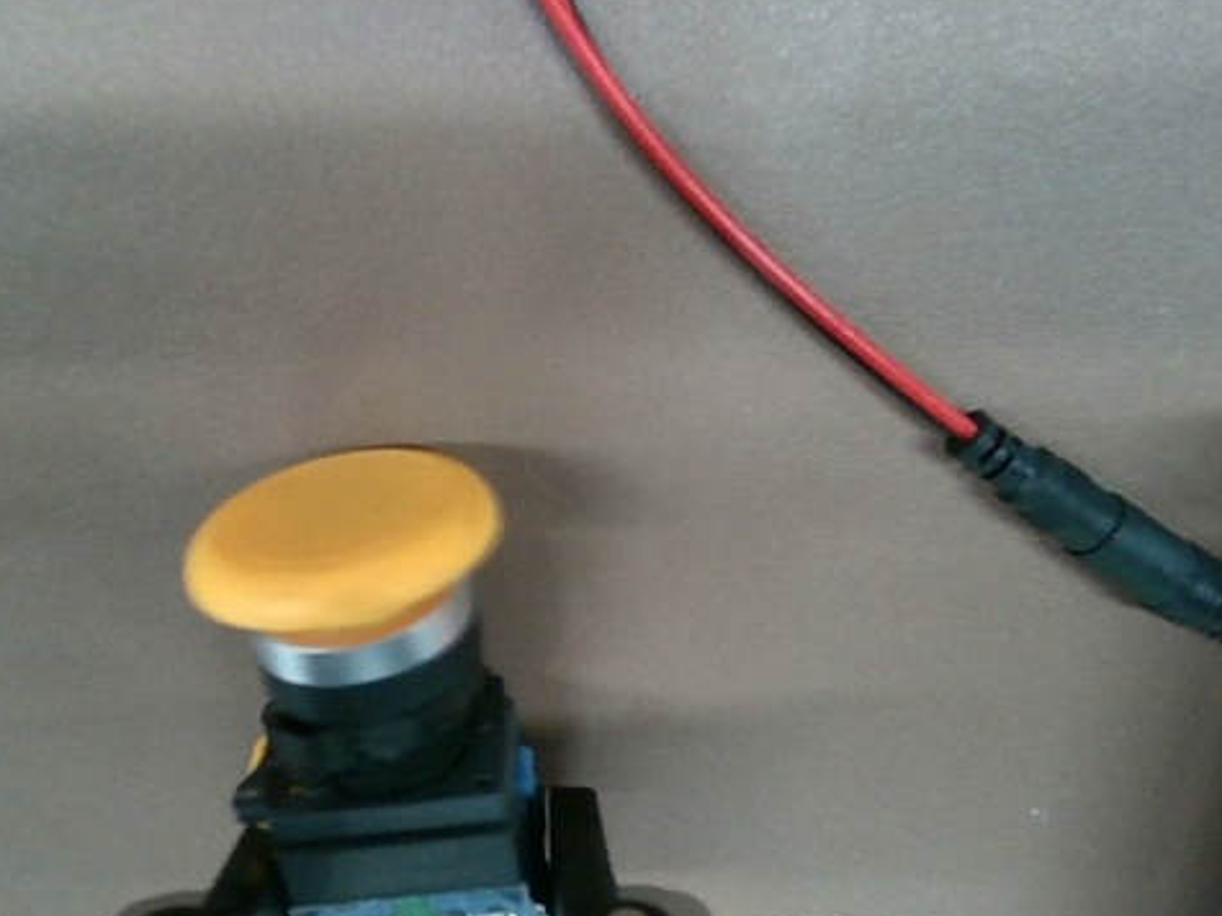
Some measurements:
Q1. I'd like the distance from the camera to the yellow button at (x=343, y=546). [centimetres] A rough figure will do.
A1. About 12 cm

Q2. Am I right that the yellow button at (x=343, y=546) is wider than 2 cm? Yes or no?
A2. Yes

